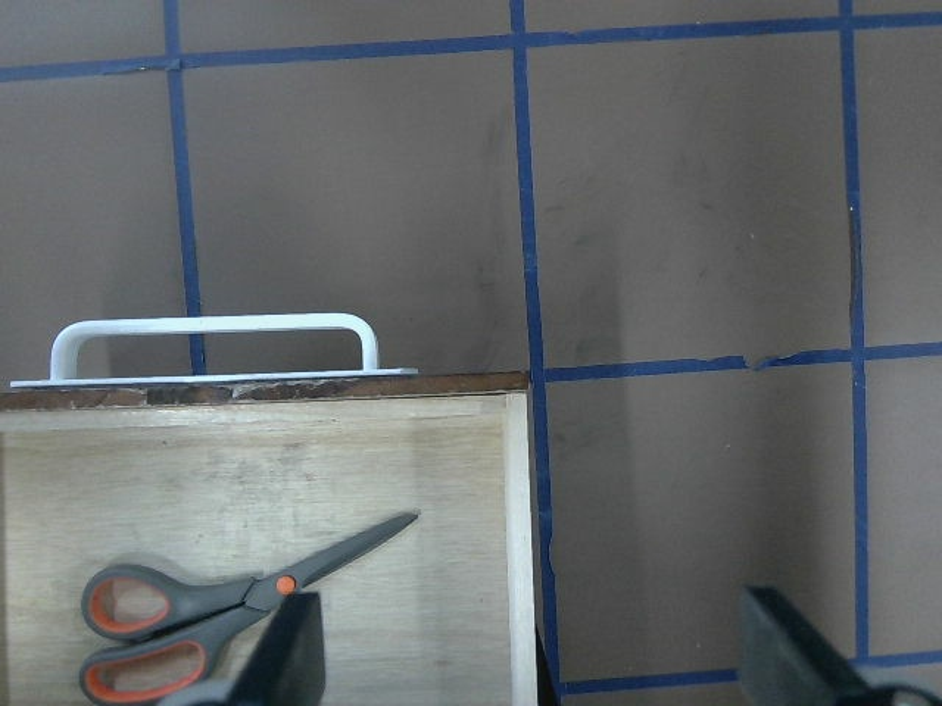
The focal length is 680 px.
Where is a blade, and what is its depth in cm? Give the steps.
Position in the image: (326, 562)
Opposite edges: (296, 576), (417, 516)
Span in pixels = √((417 − 296)² + (576 − 516)²) = 135 px
True span ≈ 7.5 cm
Depth = focal length × true span / span in pixels = 680 × 7.5 / 135 = 37.8 cm
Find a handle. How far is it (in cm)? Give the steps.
Position in the image: (133, 602)
Opposite edges: (81, 602), (240, 602)
Span in pixels = 240 − 81 = 159 px
True span ≈ 8.7 cm
Depth = focal length × true span / span in pixels = 680 × 8.7 / 159 = 37.2 cm
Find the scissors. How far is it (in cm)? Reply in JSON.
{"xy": [178, 625], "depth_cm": 37.5}
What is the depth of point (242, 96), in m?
0.481
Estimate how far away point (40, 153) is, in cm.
47.9
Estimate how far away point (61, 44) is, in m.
0.475
